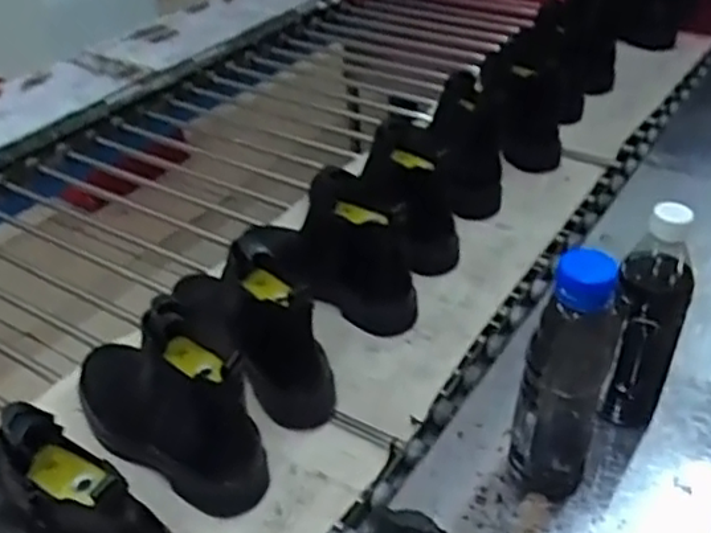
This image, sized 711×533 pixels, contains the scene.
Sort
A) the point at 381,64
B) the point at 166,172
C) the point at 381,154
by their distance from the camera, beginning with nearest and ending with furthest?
the point at 381,154 < the point at 166,172 < the point at 381,64

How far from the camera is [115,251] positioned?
3.230ft

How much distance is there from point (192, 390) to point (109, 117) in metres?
0.821

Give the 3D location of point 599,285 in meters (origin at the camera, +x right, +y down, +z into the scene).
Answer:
(0.163, 0.012, 0.512)

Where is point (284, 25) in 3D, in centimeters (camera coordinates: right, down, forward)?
(-15.6, -52.7, 167.3)

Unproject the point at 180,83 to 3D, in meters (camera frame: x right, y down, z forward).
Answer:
(-0.322, -0.337, 1.411)

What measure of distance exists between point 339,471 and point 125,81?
0.918m

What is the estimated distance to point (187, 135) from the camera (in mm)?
1264

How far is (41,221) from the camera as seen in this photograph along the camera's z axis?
1046mm

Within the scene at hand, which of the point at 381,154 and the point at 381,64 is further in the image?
the point at 381,64

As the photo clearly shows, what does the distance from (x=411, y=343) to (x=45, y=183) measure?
0.649m

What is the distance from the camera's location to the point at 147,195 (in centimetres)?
109.6

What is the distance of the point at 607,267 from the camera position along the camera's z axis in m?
0.522

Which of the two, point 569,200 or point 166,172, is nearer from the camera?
point 569,200

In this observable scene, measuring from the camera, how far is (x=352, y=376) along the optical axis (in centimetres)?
78.0

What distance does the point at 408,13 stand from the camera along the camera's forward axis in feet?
5.535

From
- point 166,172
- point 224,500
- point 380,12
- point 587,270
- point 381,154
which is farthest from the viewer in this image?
point 380,12

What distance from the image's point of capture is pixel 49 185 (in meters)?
1.145

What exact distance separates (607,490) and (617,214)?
47.5cm

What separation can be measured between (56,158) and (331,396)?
2.281 feet

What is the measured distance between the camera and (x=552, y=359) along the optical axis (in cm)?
55.4

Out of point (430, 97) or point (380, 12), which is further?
point (380, 12)

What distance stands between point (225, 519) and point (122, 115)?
84.4cm
